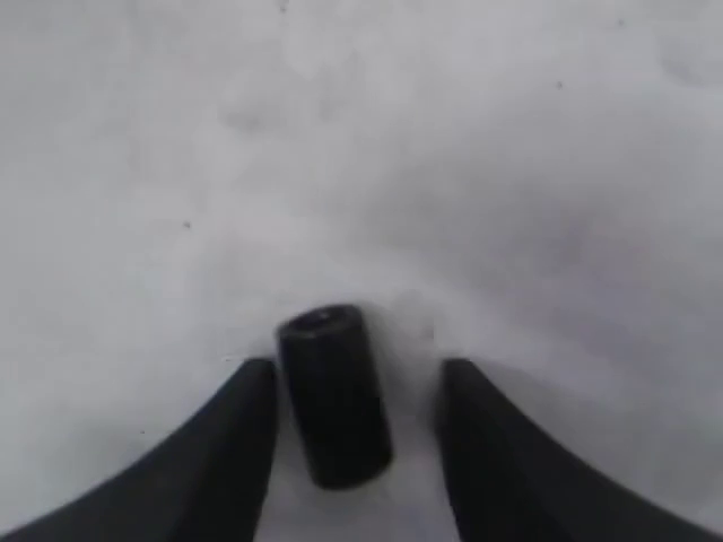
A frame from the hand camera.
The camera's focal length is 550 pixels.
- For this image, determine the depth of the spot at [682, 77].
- 11.1 centimeters.
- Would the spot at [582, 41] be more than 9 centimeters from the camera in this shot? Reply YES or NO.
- YES.
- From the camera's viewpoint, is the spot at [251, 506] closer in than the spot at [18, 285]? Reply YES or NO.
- YES.
